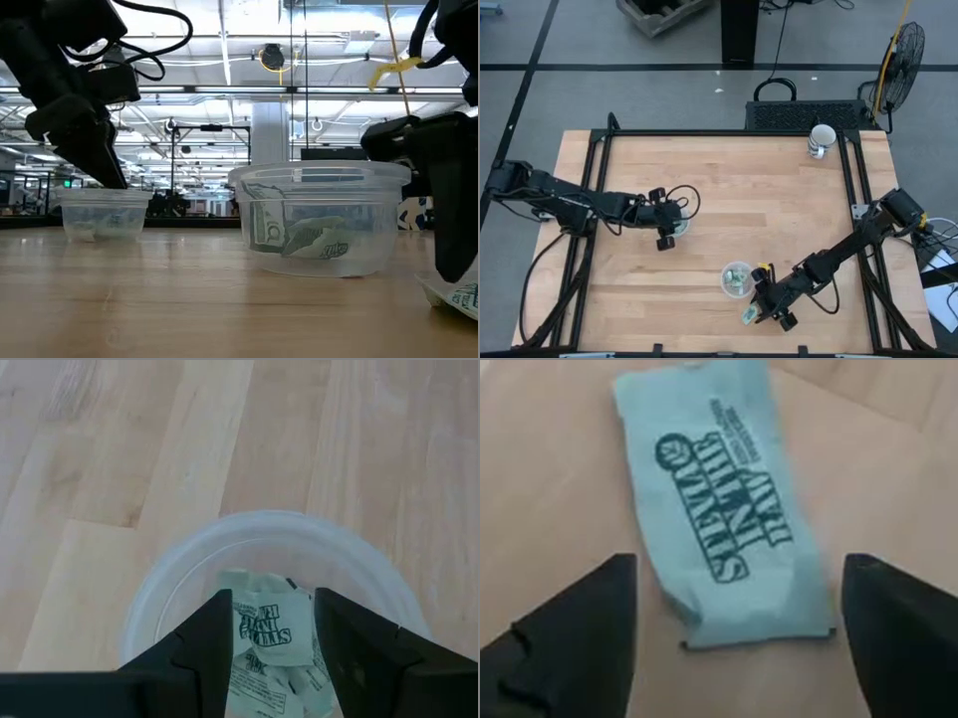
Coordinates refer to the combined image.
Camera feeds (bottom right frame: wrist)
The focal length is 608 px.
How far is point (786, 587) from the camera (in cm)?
11.1
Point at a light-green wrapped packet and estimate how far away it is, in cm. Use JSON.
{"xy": [717, 499], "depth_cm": 11.9}
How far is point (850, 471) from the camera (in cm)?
12.3
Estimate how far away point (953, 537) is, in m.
0.117
